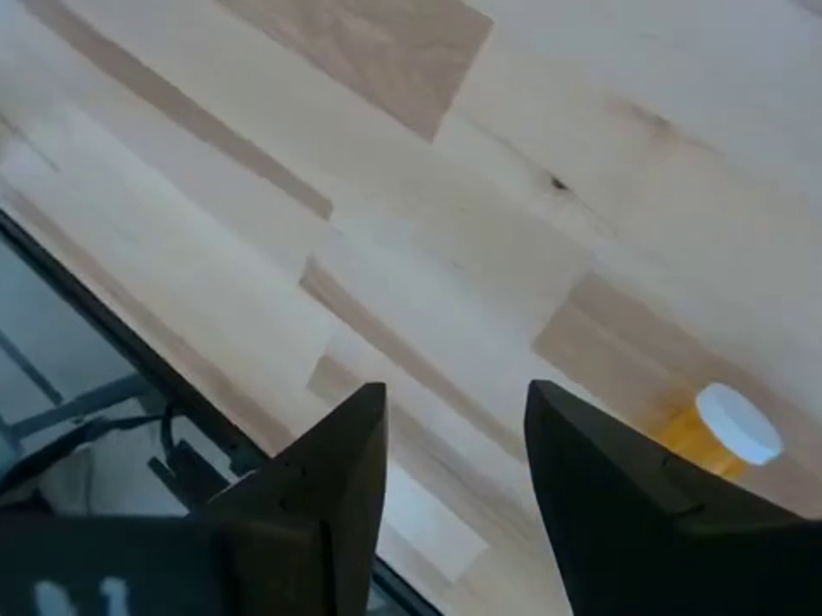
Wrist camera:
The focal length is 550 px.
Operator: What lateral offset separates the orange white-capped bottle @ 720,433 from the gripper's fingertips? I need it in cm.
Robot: About 8.5 cm right, I think.
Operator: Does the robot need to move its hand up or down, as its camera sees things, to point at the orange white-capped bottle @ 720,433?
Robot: That's a move down.
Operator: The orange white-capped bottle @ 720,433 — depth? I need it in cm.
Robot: Roughly 16.6 cm.
